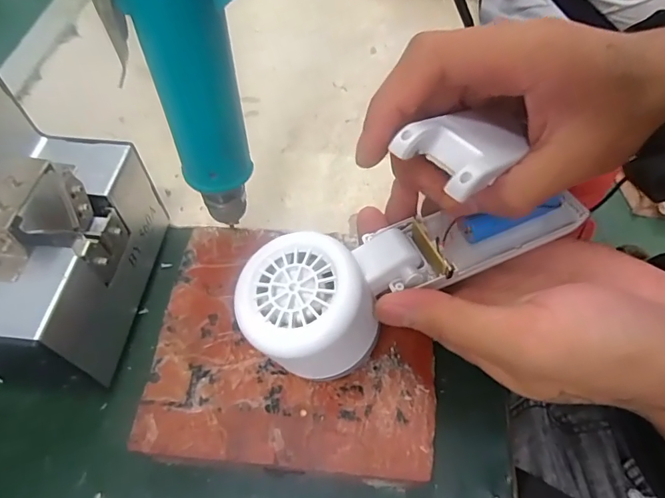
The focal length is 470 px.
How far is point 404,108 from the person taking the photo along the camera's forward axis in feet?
0.617

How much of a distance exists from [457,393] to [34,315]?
223mm

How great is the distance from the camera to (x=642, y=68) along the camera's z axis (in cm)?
19.7

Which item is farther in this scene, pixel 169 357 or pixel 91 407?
pixel 91 407

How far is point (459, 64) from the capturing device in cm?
18.2

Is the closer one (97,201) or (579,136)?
(579,136)

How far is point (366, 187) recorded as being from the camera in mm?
347

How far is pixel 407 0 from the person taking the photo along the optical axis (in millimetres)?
480

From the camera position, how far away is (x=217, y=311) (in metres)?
0.256

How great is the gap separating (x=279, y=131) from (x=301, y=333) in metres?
0.238

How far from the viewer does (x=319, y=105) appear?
401 millimetres

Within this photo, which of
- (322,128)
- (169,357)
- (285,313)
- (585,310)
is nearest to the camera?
(585,310)

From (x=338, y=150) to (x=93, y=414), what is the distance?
0.805ft

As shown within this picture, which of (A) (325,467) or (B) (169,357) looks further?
(B) (169,357)

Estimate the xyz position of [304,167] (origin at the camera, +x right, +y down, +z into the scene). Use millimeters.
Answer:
(-22, -64, 362)

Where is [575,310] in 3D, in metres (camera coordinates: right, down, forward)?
(0.090, 0.023, 0.173)

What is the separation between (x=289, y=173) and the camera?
0.360 m

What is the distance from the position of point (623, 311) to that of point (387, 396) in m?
0.111

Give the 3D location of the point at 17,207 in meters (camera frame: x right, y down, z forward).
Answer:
(-0.149, -0.020, 0.221)

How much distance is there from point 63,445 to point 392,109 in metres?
0.249

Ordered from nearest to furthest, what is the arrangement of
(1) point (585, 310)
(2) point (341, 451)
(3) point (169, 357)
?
(1) point (585, 310) < (2) point (341, 451) < (3) point (169, 357)

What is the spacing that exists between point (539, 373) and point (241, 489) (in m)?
0.165

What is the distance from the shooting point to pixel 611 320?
16.7 cm
